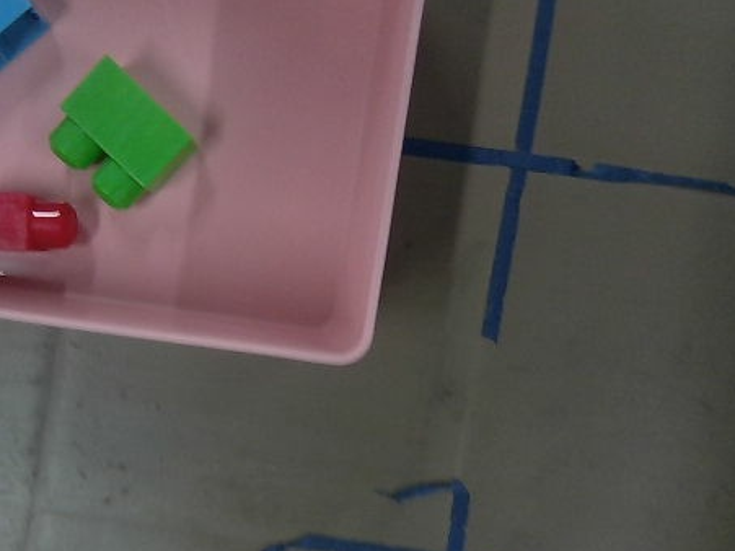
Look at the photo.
<question>Do you know how wide the green block at pixel (116, 123) is (centimeters)? Reply in plain English.</question>
<answer>It measures about 6.5 centimeters.</answer>
